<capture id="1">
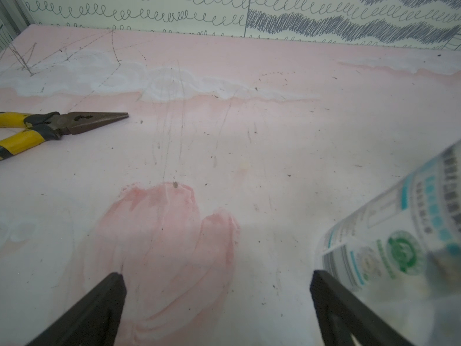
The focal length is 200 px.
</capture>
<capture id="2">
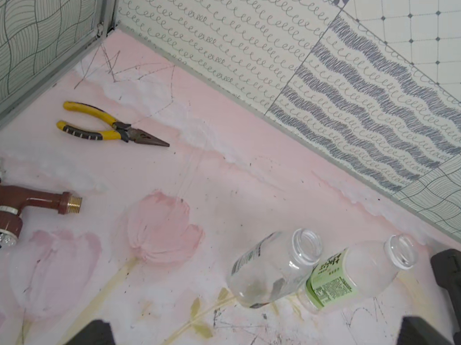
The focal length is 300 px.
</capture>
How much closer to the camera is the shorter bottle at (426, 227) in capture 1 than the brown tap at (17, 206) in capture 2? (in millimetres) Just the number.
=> 276
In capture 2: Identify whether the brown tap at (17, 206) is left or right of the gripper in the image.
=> left
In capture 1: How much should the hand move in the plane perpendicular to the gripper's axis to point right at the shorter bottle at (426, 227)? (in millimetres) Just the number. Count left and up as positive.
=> [-78, 37]
